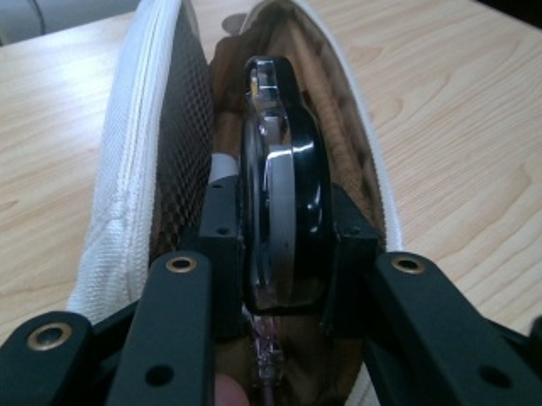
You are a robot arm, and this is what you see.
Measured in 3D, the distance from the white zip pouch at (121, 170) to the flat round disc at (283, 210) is 2 in.
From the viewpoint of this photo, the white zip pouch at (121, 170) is 4 in away.
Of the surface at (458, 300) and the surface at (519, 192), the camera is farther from the surface at (519, 192).
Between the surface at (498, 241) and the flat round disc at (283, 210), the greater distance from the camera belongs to the surface at (498, 241).
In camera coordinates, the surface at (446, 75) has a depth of 13 in.
